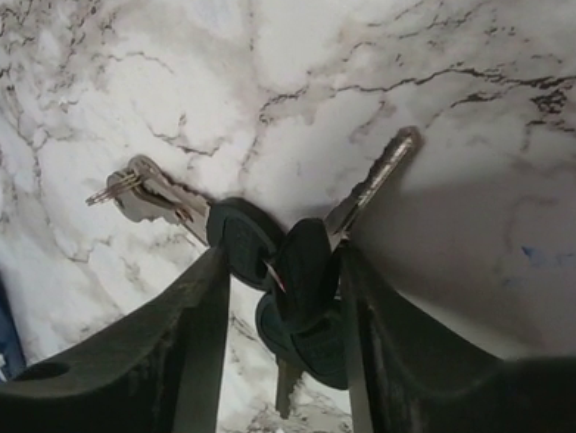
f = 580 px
Distance from camera to the spot at pixel x=557, y=52: does it exceed 60 millimetres? Answer yes or no.
yes
Which is more close to camera, the spot at pixel x=519, y=231 or the spot at pixel x=106, y=108?
It looks like the spot at pixel x=519, y=231 is nearer.
Order the spot at pixel x=510, y=302 and the spot at pixel x=255, y=367 by distance to the camera: which is closest?
The spot at pixel x=510, y=302, I think.
Work out how far the spot at pixel x=343, y=416 is from the camera's viewpoint. Use millimeters.
The camera is 193 millimetres from the spot at pixel x=343, y=416.
